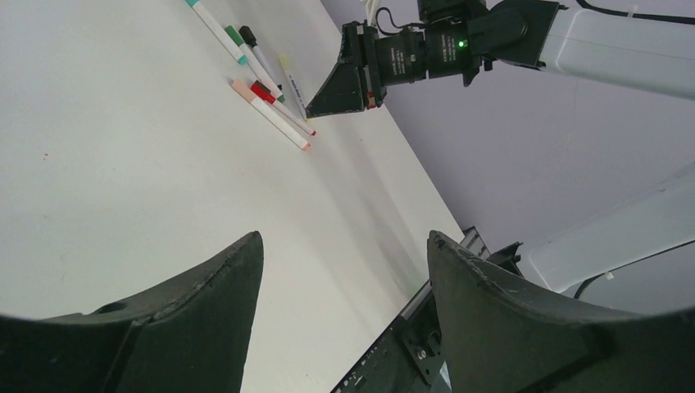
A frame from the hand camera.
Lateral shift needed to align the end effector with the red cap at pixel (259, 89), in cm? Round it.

Approximately 11 cm left.

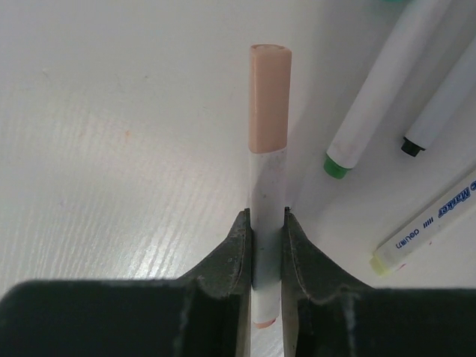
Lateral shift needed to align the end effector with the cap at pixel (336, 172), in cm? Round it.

Approximately 3 cm right.

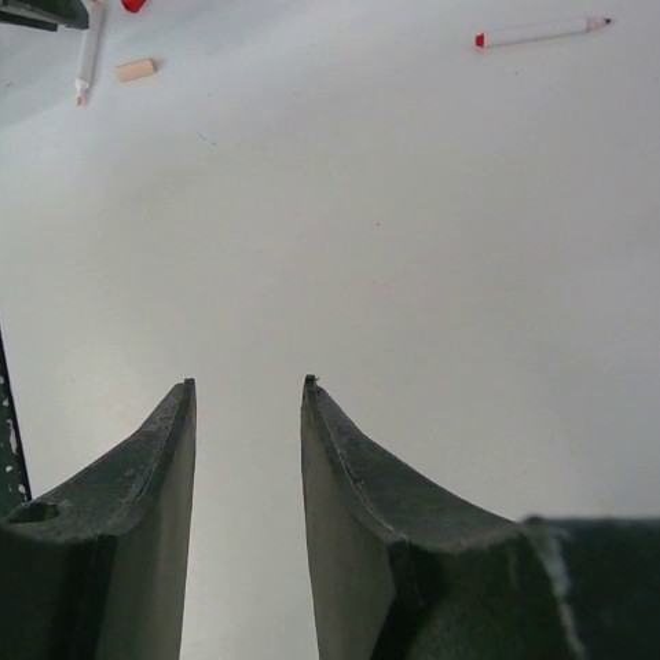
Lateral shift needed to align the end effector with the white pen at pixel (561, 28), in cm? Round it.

Approximately 21 cm right.

